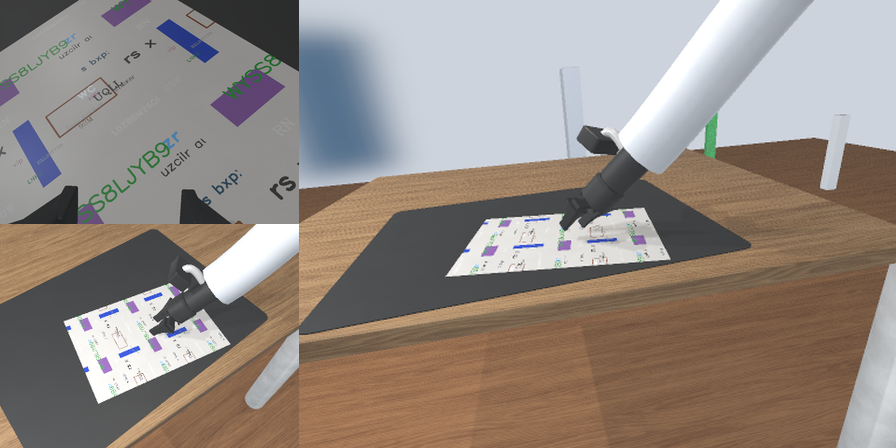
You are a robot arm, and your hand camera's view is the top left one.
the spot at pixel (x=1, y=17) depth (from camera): 24 centimetres
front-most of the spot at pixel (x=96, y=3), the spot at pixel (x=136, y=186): the spot at pixel (x=136, y=186)
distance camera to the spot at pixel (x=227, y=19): 19 centimetres
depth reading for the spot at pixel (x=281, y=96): 15 centimetres
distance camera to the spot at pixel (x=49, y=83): 19 centimetres
